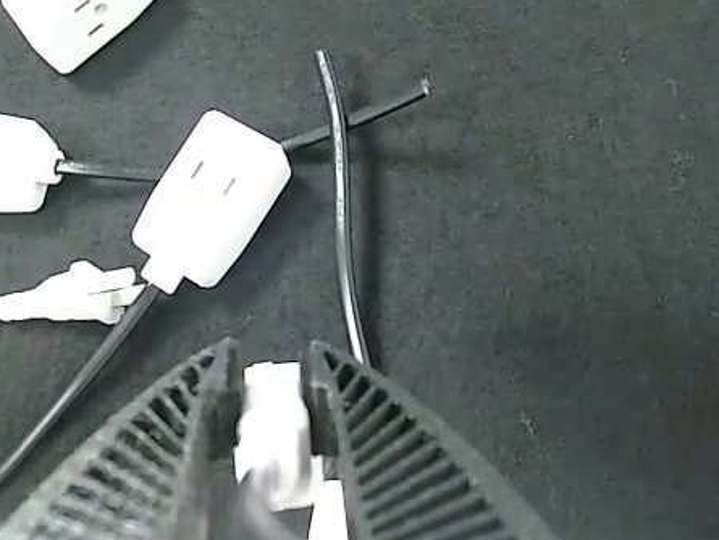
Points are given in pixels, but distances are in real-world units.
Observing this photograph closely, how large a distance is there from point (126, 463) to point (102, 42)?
0.675 feet

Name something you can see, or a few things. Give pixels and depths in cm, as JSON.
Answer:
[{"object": "small white plug", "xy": [272, 450], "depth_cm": 11.7}]

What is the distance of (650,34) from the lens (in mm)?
243

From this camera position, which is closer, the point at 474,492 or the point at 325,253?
the point at 474,492

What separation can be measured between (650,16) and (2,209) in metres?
0.22

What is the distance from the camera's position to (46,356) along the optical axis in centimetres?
23.2

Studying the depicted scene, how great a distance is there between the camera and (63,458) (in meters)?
0.22

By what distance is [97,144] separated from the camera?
0.25 m

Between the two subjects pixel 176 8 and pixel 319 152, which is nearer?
pixel 319 152

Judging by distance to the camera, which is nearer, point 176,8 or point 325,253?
point 325,253

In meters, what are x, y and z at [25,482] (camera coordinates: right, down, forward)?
(-0.102, 0.065, 0.220)

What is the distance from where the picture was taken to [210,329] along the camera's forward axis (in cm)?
22.8

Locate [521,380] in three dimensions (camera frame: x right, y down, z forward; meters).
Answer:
(0.046, 0.032, 0.213)

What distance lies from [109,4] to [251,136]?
81 millimetres

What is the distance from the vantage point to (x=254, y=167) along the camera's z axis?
219 millimetres

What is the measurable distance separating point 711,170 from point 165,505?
196 mm

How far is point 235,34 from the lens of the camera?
0.26 meters

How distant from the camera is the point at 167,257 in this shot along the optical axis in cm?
21.8
